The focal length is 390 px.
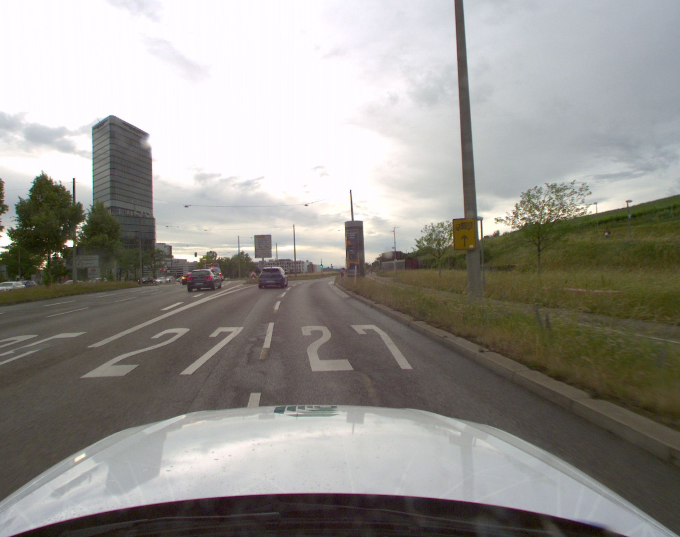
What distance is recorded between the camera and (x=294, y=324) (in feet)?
32.3

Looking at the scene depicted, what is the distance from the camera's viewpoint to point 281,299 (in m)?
17.0

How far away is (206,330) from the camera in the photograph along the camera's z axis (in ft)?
28.9

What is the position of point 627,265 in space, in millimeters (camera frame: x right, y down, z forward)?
(20587, -232, 30442)

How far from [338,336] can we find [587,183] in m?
19.0

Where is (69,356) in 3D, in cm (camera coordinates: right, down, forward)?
(-477, 152, 635)

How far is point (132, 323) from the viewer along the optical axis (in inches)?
397

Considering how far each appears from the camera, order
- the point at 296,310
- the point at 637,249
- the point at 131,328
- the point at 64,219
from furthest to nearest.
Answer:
the point at 637,249
the point at 64,219
the point at 296,310
the point at 131,328

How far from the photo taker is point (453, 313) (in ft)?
27.3

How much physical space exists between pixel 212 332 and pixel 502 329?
19.7 feet

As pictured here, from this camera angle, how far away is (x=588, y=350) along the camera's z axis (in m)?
5.80

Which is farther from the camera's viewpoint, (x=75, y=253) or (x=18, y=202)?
(x=75, y=253)

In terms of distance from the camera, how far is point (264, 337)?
314 inches

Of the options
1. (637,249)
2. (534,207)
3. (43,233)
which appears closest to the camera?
(534,207)

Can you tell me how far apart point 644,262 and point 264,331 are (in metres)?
31.4

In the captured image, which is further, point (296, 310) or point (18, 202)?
point (18, 202)

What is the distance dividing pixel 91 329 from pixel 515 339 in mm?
9758

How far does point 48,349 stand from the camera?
702 centimetres

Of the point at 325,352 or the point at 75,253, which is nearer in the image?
the point at 325,352

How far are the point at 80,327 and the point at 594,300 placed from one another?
16.0 metres

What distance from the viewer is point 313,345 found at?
7317mm

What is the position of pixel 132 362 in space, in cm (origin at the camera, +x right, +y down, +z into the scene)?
(-334, 149, 591)

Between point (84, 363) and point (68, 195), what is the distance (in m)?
31.9
